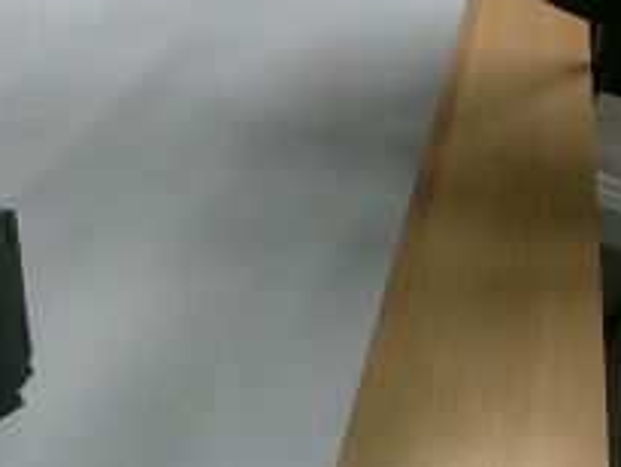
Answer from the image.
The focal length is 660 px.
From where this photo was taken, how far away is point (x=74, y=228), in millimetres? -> 193
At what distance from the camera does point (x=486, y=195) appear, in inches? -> 10.6
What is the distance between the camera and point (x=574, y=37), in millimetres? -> 385
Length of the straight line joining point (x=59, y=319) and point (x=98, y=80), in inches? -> 4.4
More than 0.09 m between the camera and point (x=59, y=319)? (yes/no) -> yes
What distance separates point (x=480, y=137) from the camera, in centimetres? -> 29.7
